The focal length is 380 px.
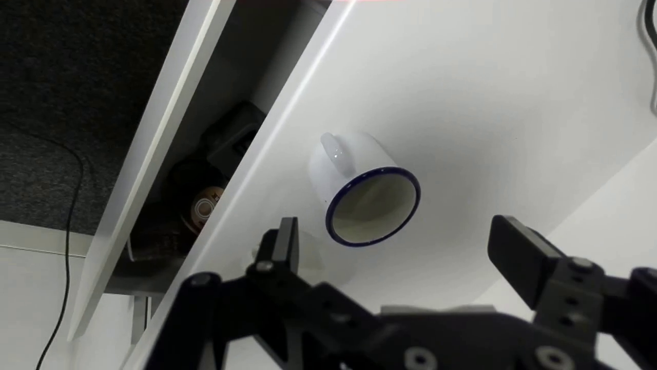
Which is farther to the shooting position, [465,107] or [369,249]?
[369,249]

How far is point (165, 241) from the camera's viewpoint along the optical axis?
521mm

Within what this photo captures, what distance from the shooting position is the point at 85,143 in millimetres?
1196

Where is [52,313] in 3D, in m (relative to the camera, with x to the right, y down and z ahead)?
(-0.817, 0.373, 1.110)

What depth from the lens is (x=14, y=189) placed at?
1.205 m

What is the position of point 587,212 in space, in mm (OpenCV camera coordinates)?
(466, 46, 682)

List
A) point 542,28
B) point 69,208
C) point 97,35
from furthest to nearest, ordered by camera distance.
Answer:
point 69,208 → point 97,35 → point 542,28

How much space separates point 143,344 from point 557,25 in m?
0.598

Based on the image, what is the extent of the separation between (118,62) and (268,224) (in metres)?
0.964

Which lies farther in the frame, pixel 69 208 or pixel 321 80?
pixel 69 208

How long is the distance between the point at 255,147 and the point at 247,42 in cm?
18.6

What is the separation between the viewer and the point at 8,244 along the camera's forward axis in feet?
3.941

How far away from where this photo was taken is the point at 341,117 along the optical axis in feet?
1.152

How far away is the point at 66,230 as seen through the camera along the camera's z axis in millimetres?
1336

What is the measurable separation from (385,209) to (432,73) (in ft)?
0.447

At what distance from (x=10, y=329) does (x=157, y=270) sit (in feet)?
2.427

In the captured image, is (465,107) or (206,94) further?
(206,94)

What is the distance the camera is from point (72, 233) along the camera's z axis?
1362mm

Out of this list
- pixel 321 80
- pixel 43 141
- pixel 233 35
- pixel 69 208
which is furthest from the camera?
pixel 69 208

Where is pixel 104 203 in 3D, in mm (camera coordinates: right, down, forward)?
(-802, 58, 1339)

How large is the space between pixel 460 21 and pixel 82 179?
133.1 cm

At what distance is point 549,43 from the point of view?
15.22 inches

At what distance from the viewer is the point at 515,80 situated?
1.304 ft
